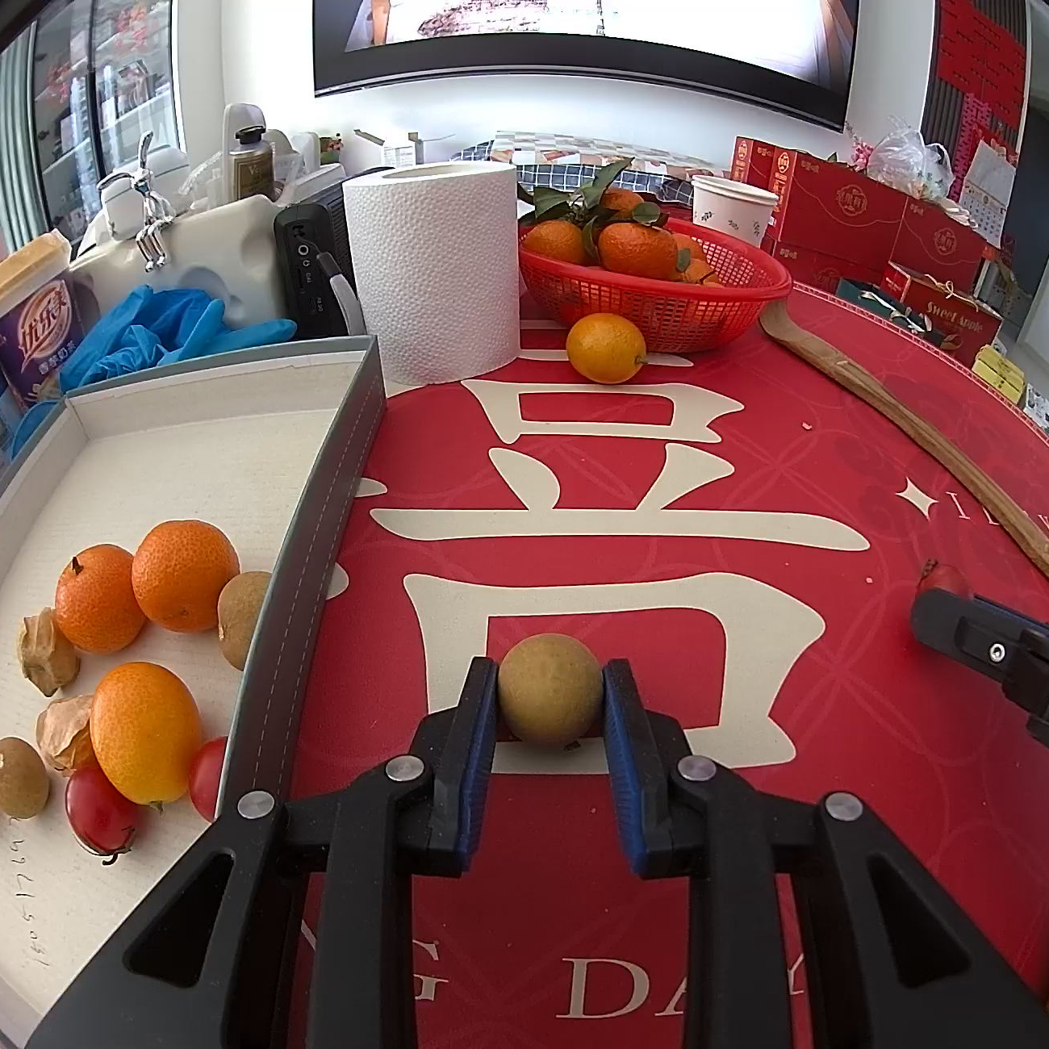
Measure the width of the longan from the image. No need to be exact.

The longan: about 2 cm.

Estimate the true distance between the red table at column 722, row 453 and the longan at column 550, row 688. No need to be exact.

Straight line: 14 cm.

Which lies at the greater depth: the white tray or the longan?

The white tray is deeper.

